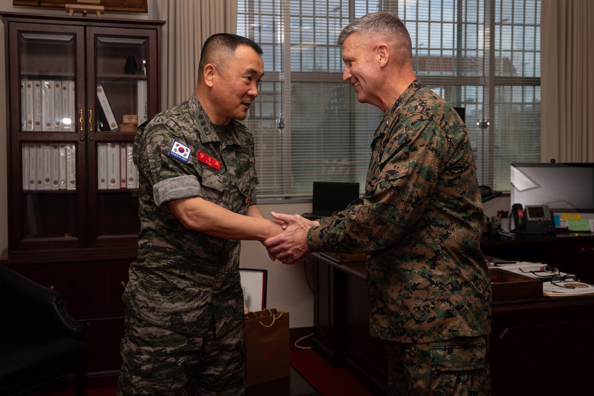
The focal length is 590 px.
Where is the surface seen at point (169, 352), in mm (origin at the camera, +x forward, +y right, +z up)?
(1796, -391, -474)

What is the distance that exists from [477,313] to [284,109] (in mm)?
2951

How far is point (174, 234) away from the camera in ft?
6.01

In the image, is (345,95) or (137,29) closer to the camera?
(137,29)

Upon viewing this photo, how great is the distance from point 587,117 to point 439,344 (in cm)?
390

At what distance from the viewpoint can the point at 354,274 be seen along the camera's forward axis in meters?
3.33

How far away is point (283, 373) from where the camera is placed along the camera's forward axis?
9.97ft

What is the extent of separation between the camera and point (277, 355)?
3.01 m

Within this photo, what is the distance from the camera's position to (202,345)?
1.87 m

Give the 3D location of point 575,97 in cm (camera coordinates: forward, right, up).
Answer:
(478, 228, 82)

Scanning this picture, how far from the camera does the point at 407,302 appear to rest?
5.58 feet

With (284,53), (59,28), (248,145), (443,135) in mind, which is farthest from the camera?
(284,53)

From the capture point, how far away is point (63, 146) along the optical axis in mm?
3496

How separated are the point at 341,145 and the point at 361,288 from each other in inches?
54.3

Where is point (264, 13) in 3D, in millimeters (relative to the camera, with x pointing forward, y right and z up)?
(4320, -243, 1359)

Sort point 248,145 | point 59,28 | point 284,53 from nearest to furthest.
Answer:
1. point 248,145
2. point 59,28
3. point 284,53

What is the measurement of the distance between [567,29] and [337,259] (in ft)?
9.37

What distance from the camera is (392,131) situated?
1729mm

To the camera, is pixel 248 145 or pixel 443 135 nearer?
pixel 443 135

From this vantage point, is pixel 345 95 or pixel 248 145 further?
pixel 345 95

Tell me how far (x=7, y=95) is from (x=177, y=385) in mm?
2311

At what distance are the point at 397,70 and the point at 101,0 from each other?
250 cm

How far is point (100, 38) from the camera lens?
349 cm
